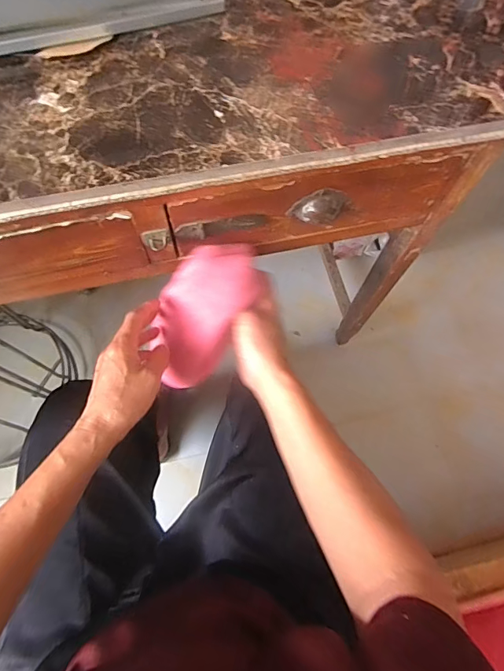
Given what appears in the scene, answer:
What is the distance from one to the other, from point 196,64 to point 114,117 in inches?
3.39

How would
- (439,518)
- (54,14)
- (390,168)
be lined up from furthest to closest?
(439,518) → (390,168) → (54,14)

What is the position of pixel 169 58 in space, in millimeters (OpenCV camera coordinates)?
(-70, -234, 349)

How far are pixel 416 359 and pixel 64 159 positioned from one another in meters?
0.977

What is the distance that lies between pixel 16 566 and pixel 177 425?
675mm

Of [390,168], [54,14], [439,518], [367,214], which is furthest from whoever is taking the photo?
[439,518]

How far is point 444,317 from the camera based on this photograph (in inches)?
42.87

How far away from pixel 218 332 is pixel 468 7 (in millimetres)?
398

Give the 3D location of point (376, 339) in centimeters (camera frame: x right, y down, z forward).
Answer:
(31.9, 0.6, 113.6)

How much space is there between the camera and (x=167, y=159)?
1.047 ft

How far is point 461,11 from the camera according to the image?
0.374 metres

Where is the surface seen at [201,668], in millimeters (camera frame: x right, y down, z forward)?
(-39, 258, 371)

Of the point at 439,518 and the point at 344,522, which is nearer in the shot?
the point at 344,522

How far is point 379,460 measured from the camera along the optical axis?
3.609 ft

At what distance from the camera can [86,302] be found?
118.6 centimetres

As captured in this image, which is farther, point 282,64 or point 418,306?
point 418,306

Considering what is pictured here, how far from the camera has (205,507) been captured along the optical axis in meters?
0.596

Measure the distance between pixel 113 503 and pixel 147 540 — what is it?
0.210 ft

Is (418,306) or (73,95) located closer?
(73,95)

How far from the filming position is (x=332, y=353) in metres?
1.155

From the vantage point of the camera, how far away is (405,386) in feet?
3.626

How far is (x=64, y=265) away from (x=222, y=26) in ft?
0.933

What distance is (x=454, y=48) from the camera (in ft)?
1.181
